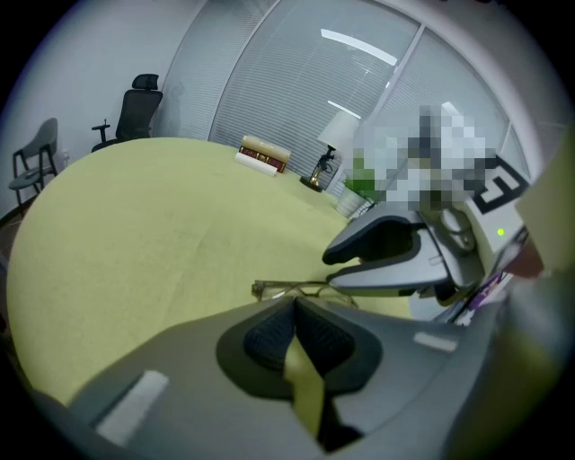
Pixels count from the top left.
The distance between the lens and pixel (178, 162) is 10.5 inches.
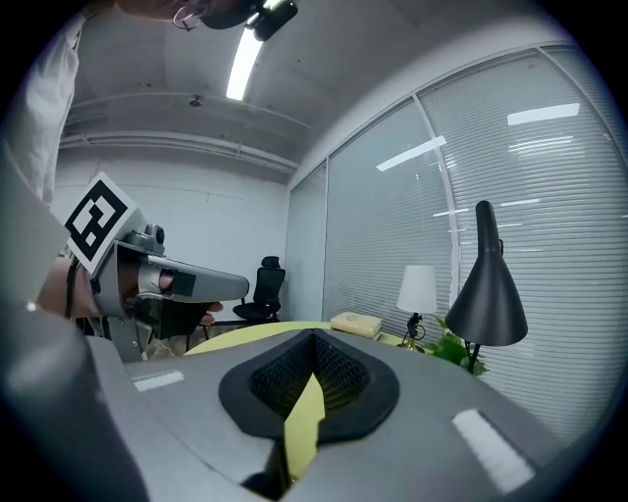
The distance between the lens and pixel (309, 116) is 79.5 inches.
